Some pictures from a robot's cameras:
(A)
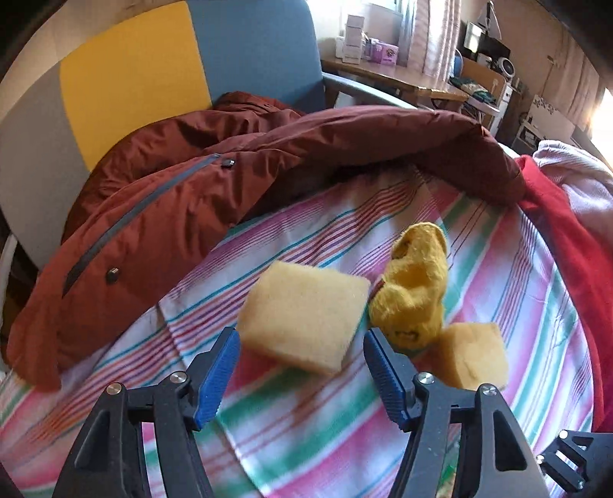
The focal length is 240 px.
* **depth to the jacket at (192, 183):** 154 mm
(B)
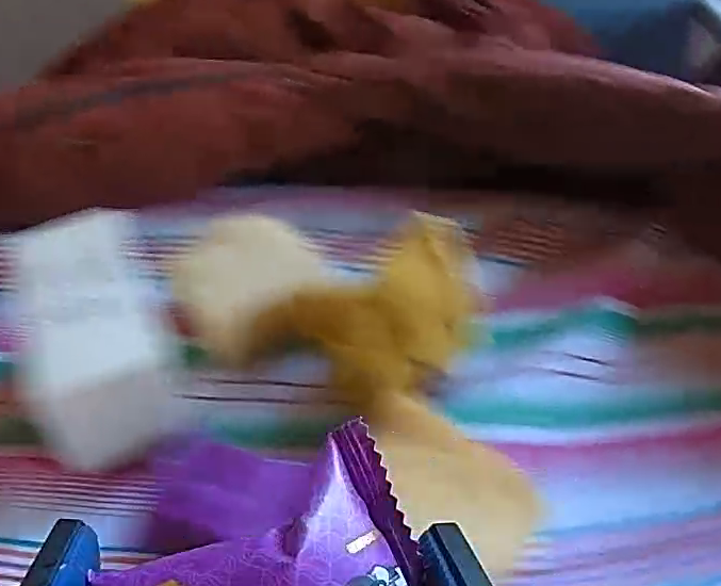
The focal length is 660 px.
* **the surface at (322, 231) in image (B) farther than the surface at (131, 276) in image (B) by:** 102 mm
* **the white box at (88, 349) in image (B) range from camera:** 217 mm
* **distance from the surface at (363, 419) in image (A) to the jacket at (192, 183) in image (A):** 200 mm
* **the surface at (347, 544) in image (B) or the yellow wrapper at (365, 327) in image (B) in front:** The surface at (347, 544) in image (B)
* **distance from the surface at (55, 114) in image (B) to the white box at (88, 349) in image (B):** 166 mm
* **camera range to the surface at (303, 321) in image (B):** 255 mm
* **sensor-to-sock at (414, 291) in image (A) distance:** 116 mm
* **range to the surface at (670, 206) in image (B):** 342 mm
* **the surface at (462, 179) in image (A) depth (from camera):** 230 mm
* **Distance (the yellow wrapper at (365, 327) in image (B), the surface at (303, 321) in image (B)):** 30 mm
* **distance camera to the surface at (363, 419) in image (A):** 122 mm
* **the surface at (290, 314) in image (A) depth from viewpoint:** 123 mm
